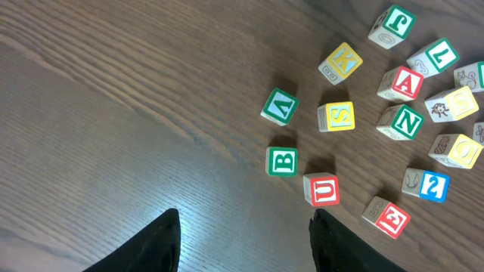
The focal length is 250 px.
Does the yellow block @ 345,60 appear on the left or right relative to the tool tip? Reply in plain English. Looks like right.
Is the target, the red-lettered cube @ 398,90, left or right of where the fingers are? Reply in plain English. The red-lettered cube @ 398,90? right.
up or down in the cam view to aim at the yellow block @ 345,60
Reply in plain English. Direction: up.
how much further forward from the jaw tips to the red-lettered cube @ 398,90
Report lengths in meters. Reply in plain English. 0.190 m in the pointing direction.
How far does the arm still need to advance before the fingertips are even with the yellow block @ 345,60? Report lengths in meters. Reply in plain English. 0.203 m in the pointing direction.
